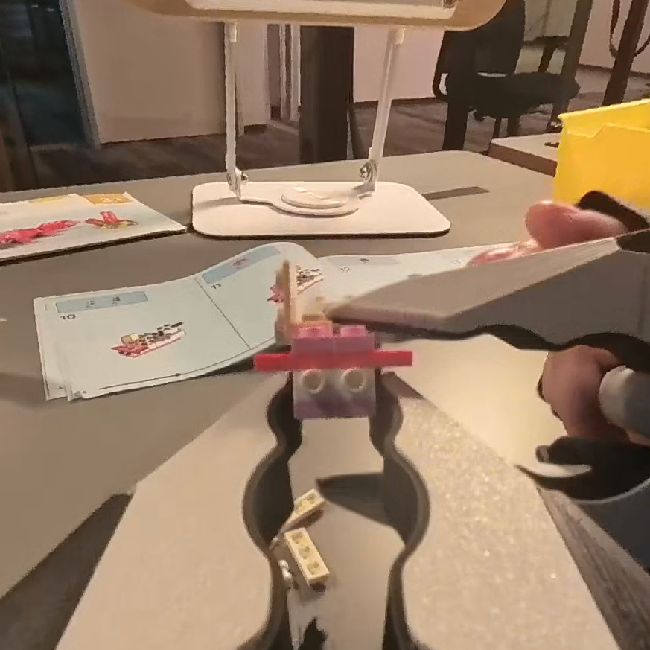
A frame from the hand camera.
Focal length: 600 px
how far away is the white stand at (306, 216) from the open instruction booklet at (152, 332)
(Unit: millimetres) Return JSON.

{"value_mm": 240}

how far away is the spot at pixel (62, 579) from the spot at pixel (200, 554)
(Unit: millimetres) Return JSON.

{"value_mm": 18}

how far away is the spot at pixel (413, 514) from the spot at pixel (147, 135)
(Unit: millimetres) Return JSON.

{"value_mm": 4364}

how far away is the spot at pixel (505, 24) from the spot at pixel (3, 220)
(Unit: millimetres) Return JSON.

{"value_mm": 2915}

What's the depth of the white stand at (306, 216) in this frame in millimetres? Return JSON.

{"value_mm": 566}

